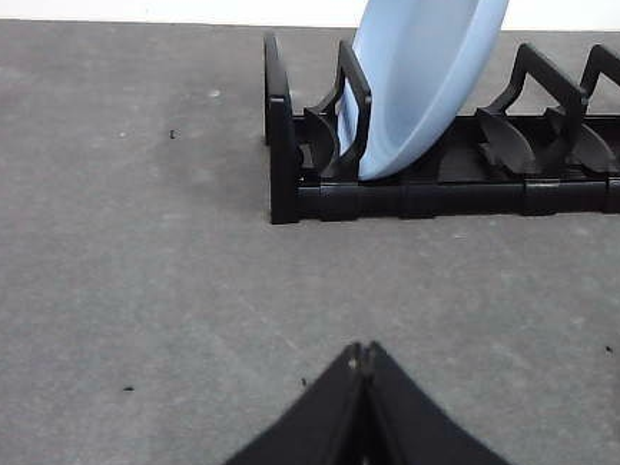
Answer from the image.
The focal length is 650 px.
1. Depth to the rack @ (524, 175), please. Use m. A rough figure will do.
0.40 meters
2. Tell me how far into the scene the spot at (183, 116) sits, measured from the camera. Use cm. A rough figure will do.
50 centimeters
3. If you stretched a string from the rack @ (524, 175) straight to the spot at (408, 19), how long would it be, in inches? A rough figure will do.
5 inches
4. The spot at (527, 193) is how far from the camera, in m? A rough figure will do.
0.39 meters
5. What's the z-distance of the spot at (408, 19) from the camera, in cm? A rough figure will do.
44 centimeters
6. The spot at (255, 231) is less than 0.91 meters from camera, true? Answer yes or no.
yes
